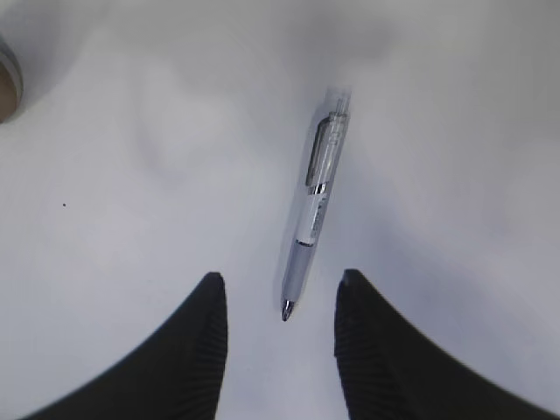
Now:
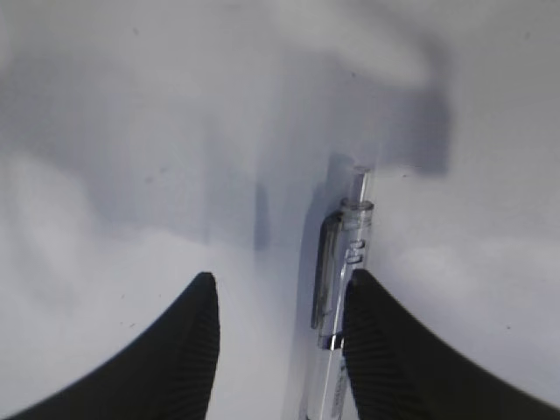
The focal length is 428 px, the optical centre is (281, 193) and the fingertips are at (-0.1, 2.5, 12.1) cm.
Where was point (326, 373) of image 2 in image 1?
[311, 207]
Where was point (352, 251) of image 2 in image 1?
[332, 138]
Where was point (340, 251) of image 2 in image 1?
[326, 137]
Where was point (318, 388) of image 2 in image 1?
[305, 217]
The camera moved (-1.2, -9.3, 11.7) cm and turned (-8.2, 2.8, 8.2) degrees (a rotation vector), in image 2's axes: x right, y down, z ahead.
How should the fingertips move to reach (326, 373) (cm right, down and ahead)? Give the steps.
Same point in image 1: (311, 207)
Lens distortion: small
With the camera's turn undone = (311, 207) rotated by (8.2, -2.8, -8.2) degrees = (287, 143)
Shift in y = 143 - 373 = -230 px
Pixels from centre = 143 - 193 = -50 px
Depth = (focal length * move down - pixels from centre * move ahead) / shift = (428 * (-9.3) - (-50) * 11.7) / (-230) = (-3980.4 - (-585)) / (-230) = -3395.4 / (-230) = 14.8 cm
Right of the camera = (x - centre x) * depth / focal length = (326 - 281) * 14.8 / 428 = 1.6 cm
Down from the camera = (y - centre y) * depth / focal length = (373 - 193) * 14.8 / 428 = 6.2 cm
From the fingertips = (right, down, depth) - fingertips = (1.6, 6.2, 14.8) - (-0.1, 2.5, 12.1) = (1.7, 3.7, 2.7) cm
Between the fingers? no
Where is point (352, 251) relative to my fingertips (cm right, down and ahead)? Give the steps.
Same point in image 1: (332, 138)
Lens distortion: small
With the camera's turn undone = (332, 138) rotated by (8.2, -2.8, -8.2) degrees = (299, 69)
Shift in y = 69 - 251 = -182 px
Pixels from centre = 69 - 193 = -124 px
Depth = (focal length * move down - pixels from centre * move ahead) / shift = (428 * (-9.3) - (-124) * 11.7) / (-182) = (-3980.4 - (-1450.8)) / (-182) = -2529.6 / (-182) = 13.9 cm
Right of the camera = (x - centre x) * depth / focal length = (352 - 281) * 13.9 / 428 = 2.3 cm
Down from the camera = (y - centre y) * depth / focal length = (251 - 193) * 13.9 / 428 = 1.9 cm
From the fingertips = (right, down, depth) - fingertips = (2.3, 1.9, 13.9) - (-0.1, 2.5, 12.1) = (2.4, -0.6, 1.8) cm
Between the fingers? no
